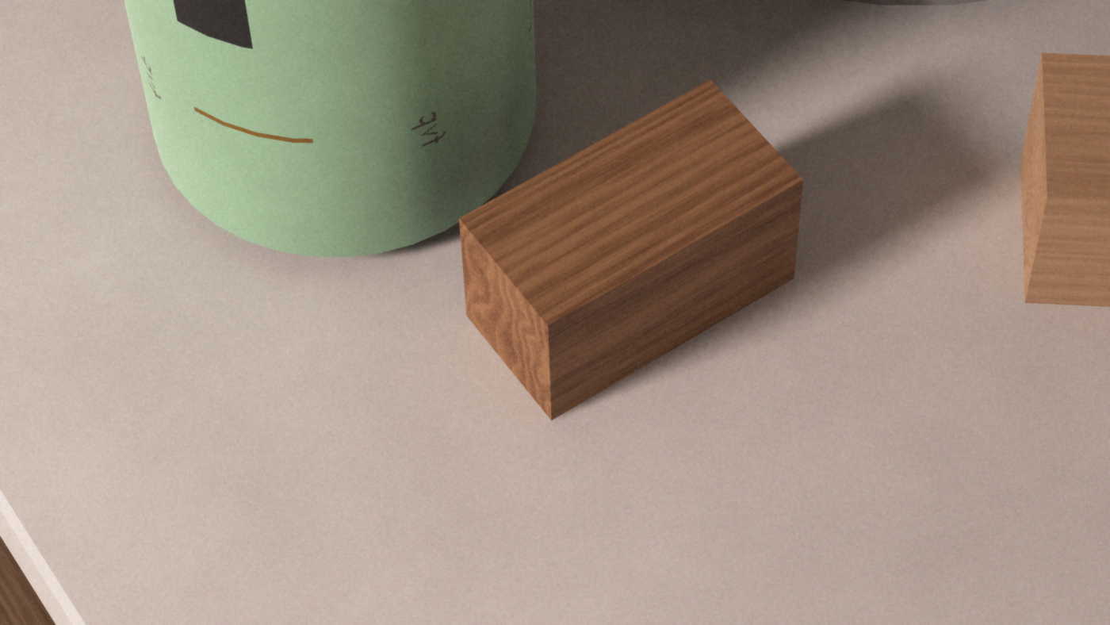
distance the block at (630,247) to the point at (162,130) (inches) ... 4.3
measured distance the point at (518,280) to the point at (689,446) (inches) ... 2.1
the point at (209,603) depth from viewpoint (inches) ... 22.7
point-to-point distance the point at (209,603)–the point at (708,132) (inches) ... 5.7
